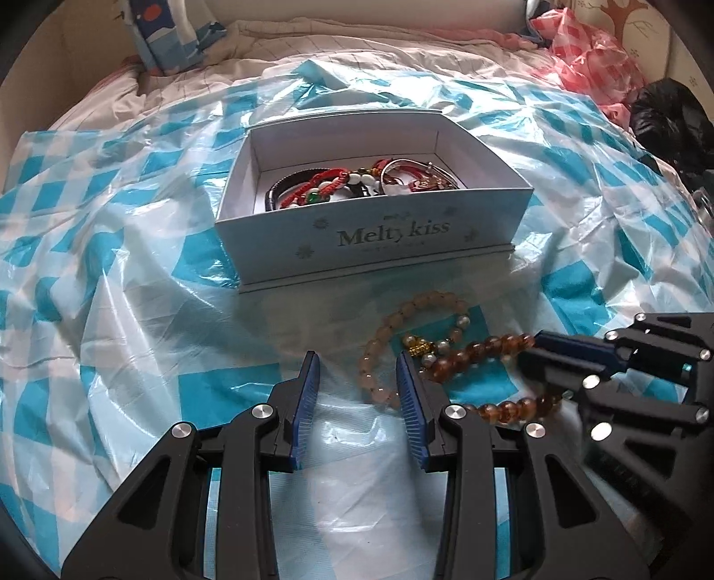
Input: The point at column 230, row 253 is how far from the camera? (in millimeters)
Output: Depth: 129 mm.
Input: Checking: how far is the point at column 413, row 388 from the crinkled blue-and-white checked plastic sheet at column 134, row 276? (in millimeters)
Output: I'd say 168 mm.
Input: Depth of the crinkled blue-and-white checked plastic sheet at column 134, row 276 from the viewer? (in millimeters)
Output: 131 mm, roughly.
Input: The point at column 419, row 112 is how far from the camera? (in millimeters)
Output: Roughly 208 mm from the viewpoint.
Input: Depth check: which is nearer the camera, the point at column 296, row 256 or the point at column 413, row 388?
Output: It looks like the point at column 413, row 388 is nearer.
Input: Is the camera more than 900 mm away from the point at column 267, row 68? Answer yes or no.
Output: No
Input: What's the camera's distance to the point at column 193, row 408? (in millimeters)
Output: It's about 108 mm away.
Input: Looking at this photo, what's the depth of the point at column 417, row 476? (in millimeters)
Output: Depth: 93 mm.
